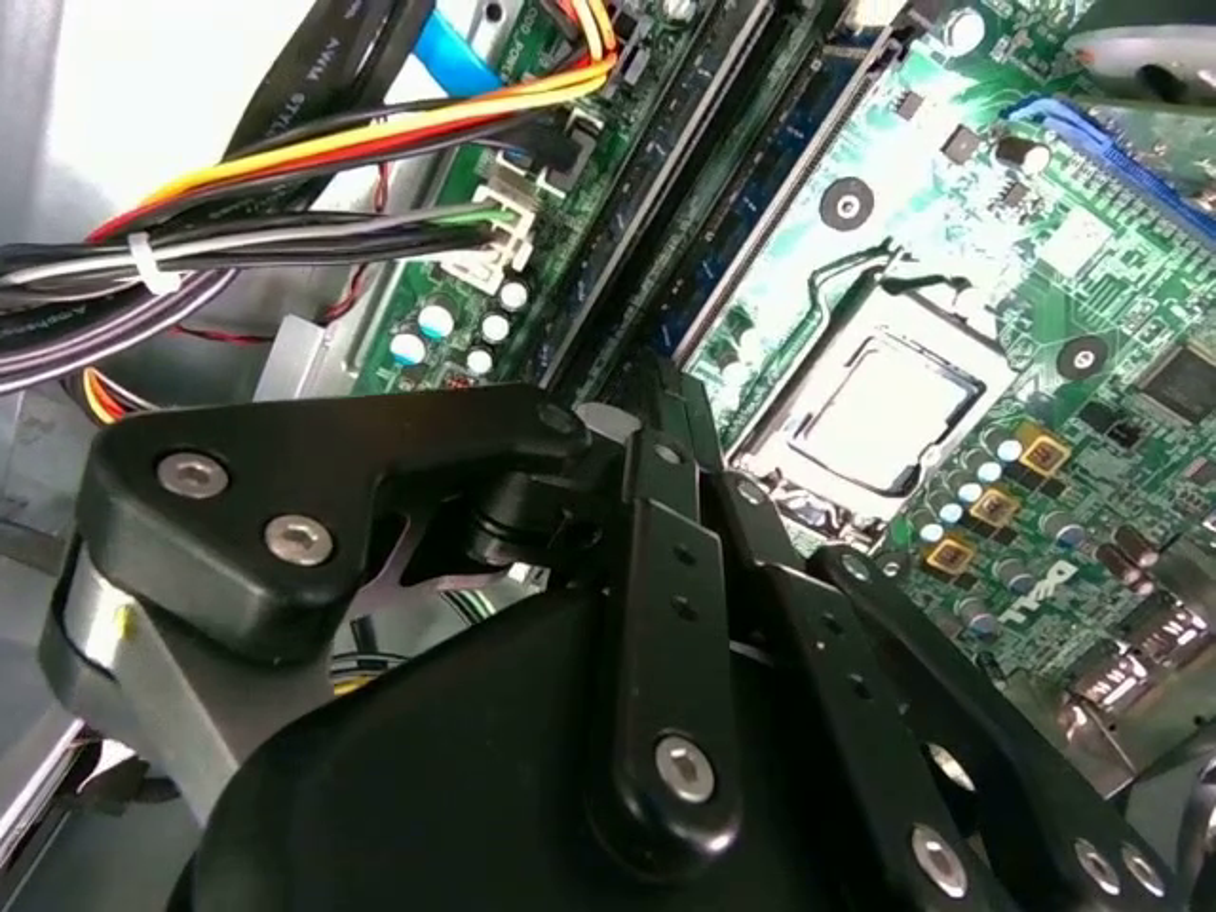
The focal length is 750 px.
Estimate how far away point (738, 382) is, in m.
0.18
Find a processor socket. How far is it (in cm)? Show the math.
Position in the image: (901, 379)
Edges: (819, 496), (945, 315)
Apparent size = √((945 − 819)² + (496 − 315)²) = 221 px
Real size ≈ 5.4 cm
Depth = focal length × real size ÷ apparent size = 750 × 5.4 ÷ 221 = 18.3 cm
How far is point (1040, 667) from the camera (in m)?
0.24
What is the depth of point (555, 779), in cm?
6.6
